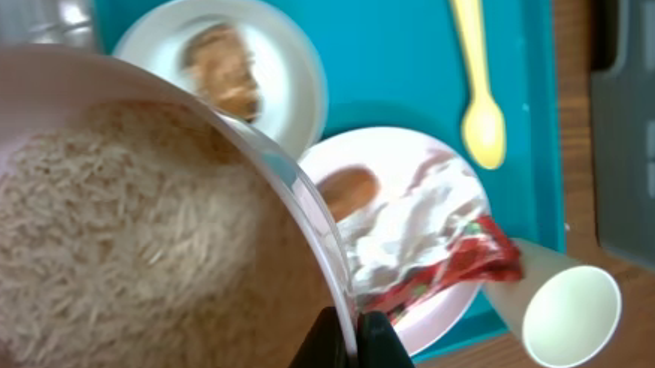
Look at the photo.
If I drew a straight line from the surface at 234,244 to the surface at 259,190, how long would it be, in mm? Number only.
16

What's the distance between the surface at 29,341 and the surface at 642,352, in mm? Number only.
524

What distance is the surface at 29,341 from the camera at, in mm? Number only.
129

How far from the surface at 159,265 is the surface at 558,216, in mm? Number only.
345

Depth-wise, which is further back, the surface at 642,352 or the surface at 234,244?
surface at 642,352

